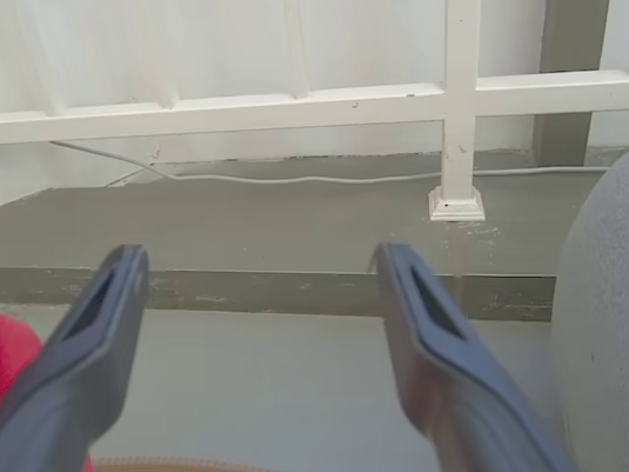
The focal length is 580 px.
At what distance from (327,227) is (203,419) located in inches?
12.54

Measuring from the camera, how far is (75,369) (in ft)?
0.25

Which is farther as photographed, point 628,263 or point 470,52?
point 470,52

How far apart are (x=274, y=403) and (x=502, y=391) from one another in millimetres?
634

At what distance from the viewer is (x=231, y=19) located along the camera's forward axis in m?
0.96

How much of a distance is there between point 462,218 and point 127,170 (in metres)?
0.61

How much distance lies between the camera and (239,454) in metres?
0.63

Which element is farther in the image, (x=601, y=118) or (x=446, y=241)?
(x=601, y=118)

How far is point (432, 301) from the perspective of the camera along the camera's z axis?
3.85 inches

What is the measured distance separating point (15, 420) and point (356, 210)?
81.6 cm

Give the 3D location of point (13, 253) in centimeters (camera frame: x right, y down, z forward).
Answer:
(-48.1, 3.0, 87.0)

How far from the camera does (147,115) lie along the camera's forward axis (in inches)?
31.66

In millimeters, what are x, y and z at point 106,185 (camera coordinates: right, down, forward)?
(-397, -95, 1060)

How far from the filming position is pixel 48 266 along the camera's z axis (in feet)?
2.74

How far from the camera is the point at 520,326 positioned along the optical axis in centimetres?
74.9

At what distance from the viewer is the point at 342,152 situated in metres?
1.04

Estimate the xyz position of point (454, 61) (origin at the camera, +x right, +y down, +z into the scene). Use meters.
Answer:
(0.167, -0.209, 0.712)

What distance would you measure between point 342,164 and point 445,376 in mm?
915

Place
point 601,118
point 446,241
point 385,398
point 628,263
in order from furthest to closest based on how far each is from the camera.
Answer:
point 601,118 > point 446,241 > point 385,398 > point 628,263

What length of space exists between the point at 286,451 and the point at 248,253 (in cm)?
28.0

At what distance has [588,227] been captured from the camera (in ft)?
1.55

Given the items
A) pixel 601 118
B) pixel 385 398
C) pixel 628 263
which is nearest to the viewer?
pixel 628 263
